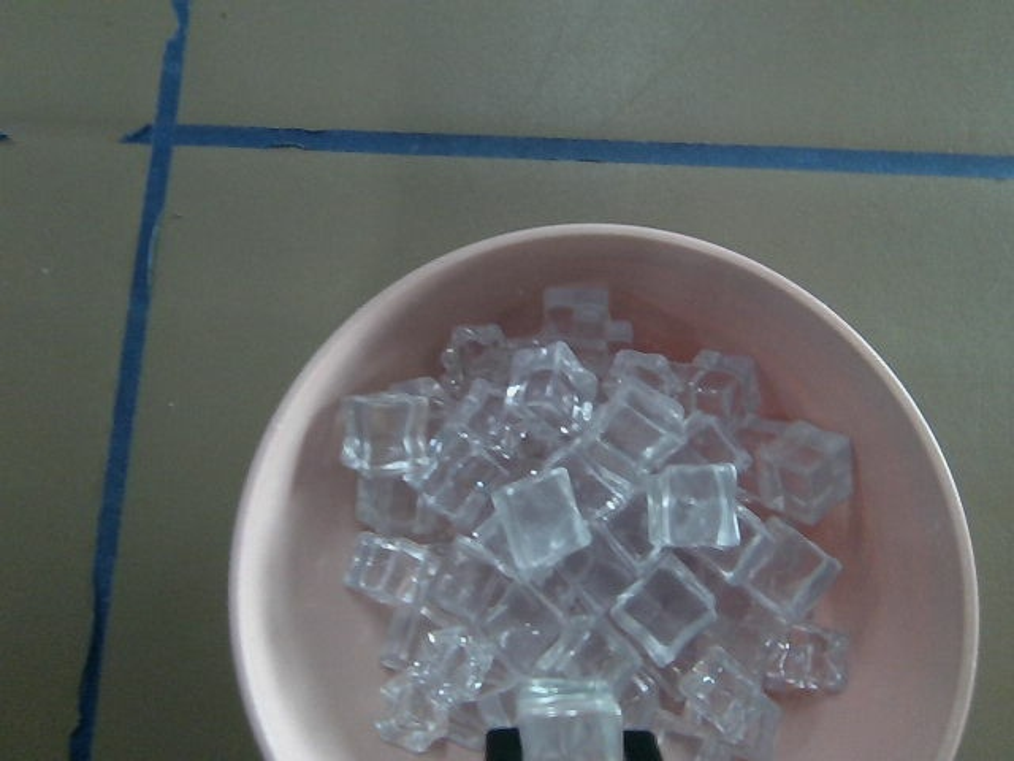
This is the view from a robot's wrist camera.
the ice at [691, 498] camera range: 8.4 in
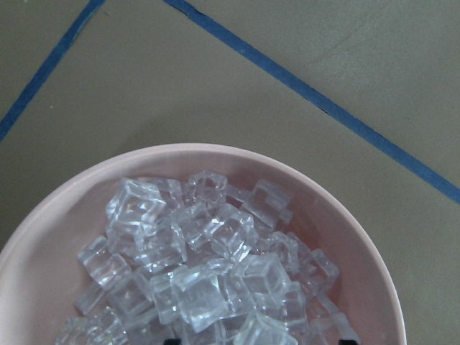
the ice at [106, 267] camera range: 8.1 in
